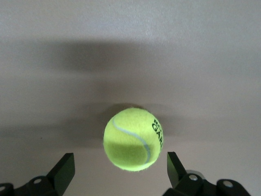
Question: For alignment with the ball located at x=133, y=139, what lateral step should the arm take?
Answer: Should be 1.3 cm right.

